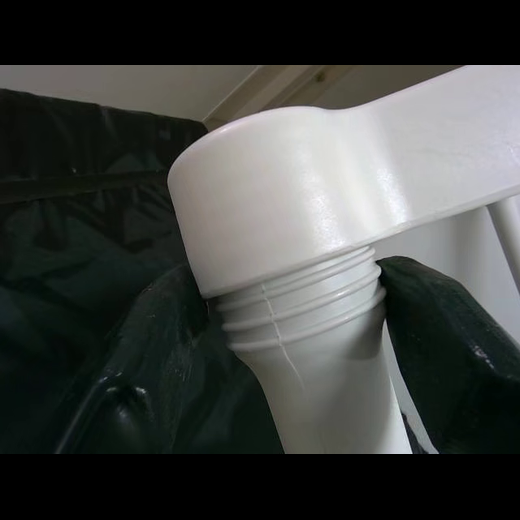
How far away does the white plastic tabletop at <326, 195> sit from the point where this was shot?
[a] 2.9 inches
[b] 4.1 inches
[a]
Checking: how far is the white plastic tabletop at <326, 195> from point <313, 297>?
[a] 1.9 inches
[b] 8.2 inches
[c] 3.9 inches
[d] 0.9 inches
[d]
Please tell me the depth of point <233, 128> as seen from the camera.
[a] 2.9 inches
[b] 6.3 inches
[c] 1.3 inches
[a]
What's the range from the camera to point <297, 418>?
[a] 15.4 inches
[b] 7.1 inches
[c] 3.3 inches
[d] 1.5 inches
[c]
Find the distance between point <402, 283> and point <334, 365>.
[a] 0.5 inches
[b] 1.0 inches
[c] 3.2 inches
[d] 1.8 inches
[b]
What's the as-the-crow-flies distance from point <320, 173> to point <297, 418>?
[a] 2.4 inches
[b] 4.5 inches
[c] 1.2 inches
[a]
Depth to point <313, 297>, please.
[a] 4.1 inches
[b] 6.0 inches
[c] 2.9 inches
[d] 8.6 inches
[c]
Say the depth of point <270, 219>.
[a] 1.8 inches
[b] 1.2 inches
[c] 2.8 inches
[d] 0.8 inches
[c]
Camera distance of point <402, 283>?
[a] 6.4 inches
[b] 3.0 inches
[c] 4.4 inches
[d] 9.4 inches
[b]
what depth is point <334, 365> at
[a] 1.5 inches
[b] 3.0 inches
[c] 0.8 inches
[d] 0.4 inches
[b]
